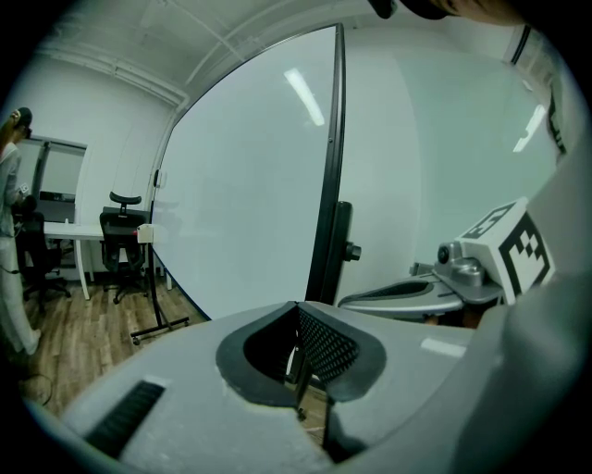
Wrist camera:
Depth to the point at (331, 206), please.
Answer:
0.119 metres
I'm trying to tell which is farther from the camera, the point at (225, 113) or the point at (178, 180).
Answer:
the point at (178, 180)
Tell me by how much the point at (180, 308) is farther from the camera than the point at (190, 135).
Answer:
0.633 metres
